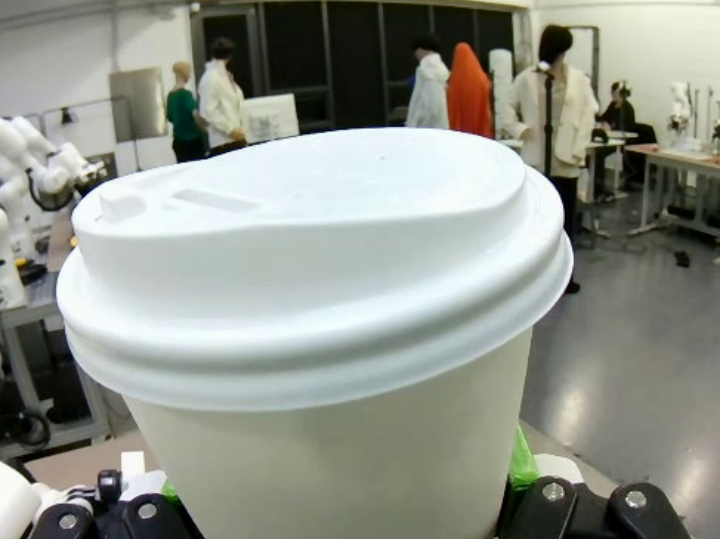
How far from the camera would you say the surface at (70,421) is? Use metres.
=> 2.48 metres
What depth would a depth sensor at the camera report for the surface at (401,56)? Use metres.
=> 7.17 metres
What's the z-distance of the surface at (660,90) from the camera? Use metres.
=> 5.93 metres
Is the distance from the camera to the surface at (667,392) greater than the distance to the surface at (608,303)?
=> No
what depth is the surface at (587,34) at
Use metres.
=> 6.65 metres
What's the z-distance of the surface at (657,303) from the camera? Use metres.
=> 3.27 metres
